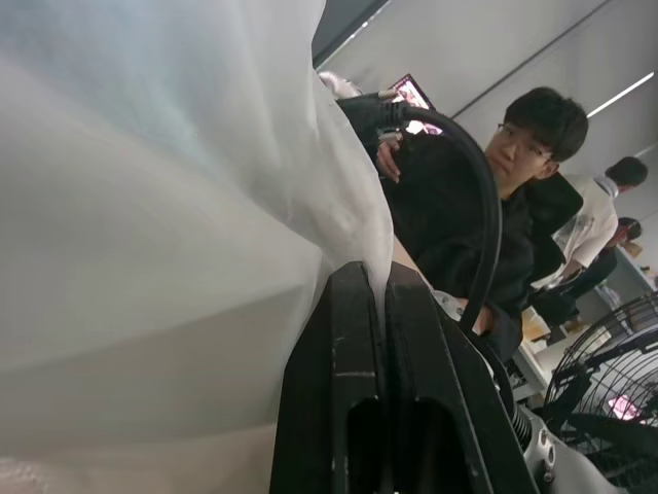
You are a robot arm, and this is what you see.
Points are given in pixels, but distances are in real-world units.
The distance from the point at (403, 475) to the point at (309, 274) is 0.047 meters.
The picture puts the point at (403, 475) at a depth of 0.062 meters.
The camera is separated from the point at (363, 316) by 0.070 meters.
